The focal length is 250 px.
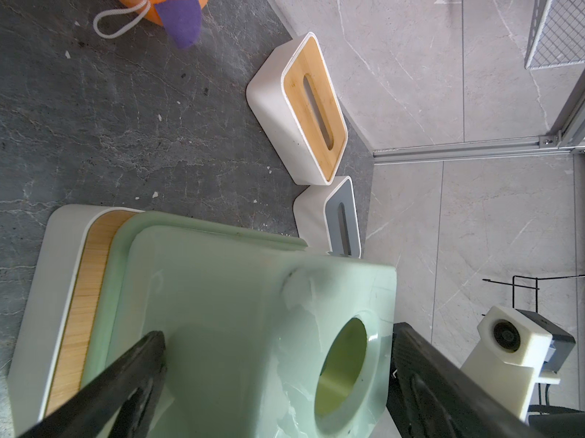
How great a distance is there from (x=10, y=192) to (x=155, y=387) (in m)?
0.167

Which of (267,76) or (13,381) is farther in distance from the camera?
(267,76)

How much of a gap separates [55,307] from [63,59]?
16.5 cm

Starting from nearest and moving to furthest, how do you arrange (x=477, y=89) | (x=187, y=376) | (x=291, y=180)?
(x=187, y=376) → (x=291, y=180) → (x=477, y=89)

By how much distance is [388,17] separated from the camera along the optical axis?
1.239 feet

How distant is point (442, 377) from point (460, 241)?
72.0 cm

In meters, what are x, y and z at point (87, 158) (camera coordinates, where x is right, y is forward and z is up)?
(-0.160, 0.183, 0.045)

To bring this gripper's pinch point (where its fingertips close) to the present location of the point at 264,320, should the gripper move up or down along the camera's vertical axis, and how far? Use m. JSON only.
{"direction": "up", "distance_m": 0.020}

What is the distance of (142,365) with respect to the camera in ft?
0.263

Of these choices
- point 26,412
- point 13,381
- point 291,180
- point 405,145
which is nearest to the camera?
point 26,412

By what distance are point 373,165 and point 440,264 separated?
315 mm

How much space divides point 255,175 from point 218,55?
140mm

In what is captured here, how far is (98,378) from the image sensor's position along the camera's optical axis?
69 mm

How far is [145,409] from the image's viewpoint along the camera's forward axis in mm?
82

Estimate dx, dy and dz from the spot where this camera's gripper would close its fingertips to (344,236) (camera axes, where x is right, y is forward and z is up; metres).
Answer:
(0.099, 0.361, 0.018)

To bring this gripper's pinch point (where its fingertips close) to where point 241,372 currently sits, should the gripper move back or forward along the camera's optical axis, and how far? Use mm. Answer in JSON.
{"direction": "back", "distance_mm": 27}

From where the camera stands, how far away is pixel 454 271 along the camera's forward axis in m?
0.665

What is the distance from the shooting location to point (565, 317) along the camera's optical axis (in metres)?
0.549

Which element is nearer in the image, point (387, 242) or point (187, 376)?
point (187, 376)

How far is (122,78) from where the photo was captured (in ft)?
0.649

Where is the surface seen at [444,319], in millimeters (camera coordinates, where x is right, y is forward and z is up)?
(389, 658, -239)

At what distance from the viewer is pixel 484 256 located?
2.098 feet

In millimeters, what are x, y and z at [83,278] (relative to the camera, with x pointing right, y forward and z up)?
(-97, 111, -26)

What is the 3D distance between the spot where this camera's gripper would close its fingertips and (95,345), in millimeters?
88

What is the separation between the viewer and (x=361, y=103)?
1.917 ft

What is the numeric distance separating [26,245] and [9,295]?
0.102 feet

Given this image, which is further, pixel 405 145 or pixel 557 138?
pixel 405 145
